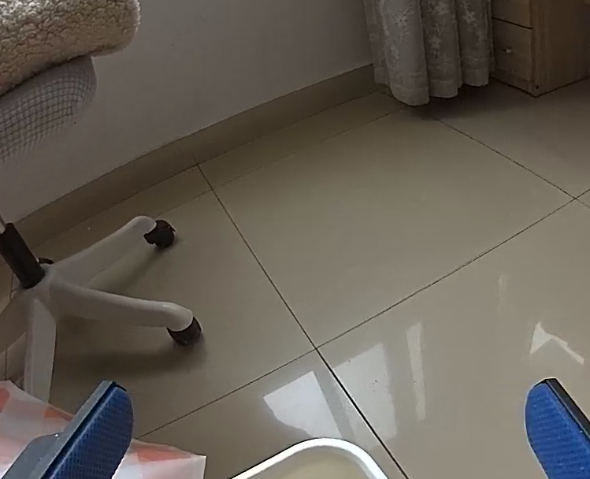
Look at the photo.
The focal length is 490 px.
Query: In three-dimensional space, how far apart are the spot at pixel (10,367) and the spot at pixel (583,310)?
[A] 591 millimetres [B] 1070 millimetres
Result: [B]
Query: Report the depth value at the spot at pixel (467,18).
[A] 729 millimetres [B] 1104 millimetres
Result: [B]
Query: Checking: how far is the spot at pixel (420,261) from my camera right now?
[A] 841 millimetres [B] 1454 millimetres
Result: [A]
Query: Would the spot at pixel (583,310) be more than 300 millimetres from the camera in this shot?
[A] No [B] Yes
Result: [B]
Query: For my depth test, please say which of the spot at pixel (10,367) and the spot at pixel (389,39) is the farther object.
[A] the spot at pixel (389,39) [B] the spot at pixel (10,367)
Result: [A]
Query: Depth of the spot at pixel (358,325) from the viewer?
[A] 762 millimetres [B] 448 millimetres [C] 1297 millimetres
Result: [A]
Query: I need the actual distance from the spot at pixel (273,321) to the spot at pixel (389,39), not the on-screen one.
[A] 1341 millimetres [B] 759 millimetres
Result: [B]
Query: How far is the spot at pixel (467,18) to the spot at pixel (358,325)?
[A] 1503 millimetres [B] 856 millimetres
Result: [B]
